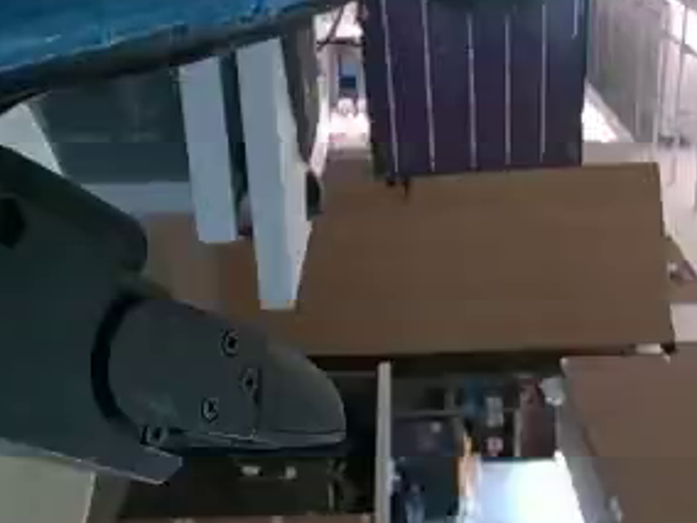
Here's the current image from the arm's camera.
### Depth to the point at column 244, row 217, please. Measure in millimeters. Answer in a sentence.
The point at column 244, row 217 sits 1592 mm from the camera.

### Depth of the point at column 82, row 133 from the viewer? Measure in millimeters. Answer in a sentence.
Relative to the camera, the point at column 82, row 133 sits at a depth of 1736 mm.

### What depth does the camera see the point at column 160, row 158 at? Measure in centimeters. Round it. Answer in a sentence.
Relative to the camera, the point at column 160, row 158 sits at a depth of 174 cm.

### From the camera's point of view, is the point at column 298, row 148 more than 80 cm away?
Yes.

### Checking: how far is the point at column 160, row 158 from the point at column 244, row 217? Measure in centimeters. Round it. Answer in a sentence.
The actual distance between the point at column 160, row 158 and the point at column 244, row 217 is close to 25 cm.

